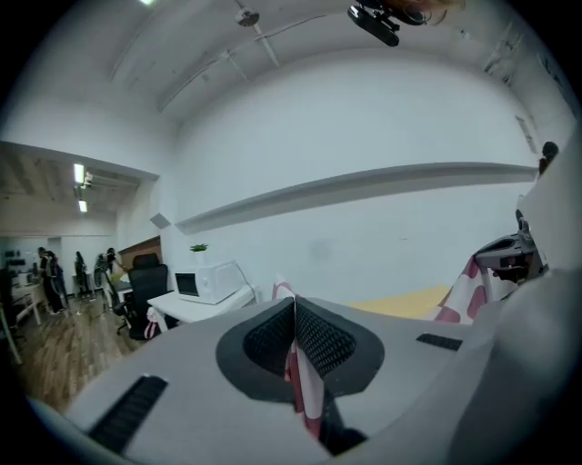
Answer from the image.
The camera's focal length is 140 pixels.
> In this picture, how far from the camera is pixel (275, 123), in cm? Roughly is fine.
100 centimetres.
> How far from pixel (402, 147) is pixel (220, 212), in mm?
1644 millimetres.
